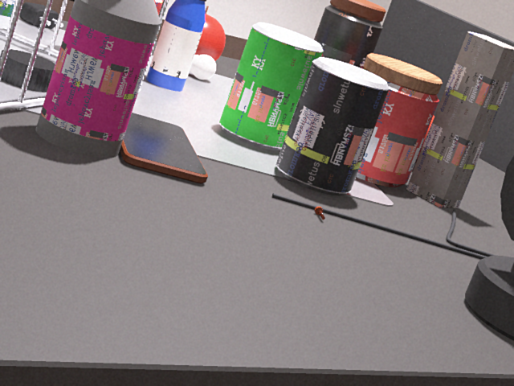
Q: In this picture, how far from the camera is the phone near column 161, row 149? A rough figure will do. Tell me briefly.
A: The phone near column 161, row 149 sits about 102 centimeters away.
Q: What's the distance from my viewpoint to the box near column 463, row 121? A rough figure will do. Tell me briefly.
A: Close to 120 centimeters.
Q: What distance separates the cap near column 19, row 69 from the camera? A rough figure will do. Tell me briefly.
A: 109 centimeters from the camera.
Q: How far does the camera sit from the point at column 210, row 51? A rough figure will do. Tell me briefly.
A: Depth: 146 centimeters.
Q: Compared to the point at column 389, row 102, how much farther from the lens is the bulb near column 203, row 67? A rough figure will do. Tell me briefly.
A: Roughly 22 centimeters.
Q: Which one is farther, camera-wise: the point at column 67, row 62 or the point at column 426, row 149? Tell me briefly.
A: The more distant is the point at column 426, row 149.
